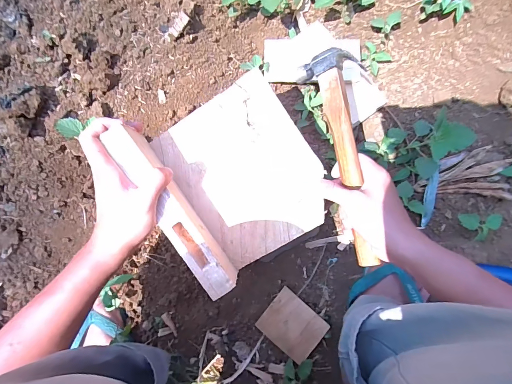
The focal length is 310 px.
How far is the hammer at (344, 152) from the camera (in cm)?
39.2
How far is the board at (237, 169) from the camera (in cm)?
39.7
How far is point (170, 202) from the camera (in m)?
0.340
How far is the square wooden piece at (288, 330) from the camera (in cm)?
50.0
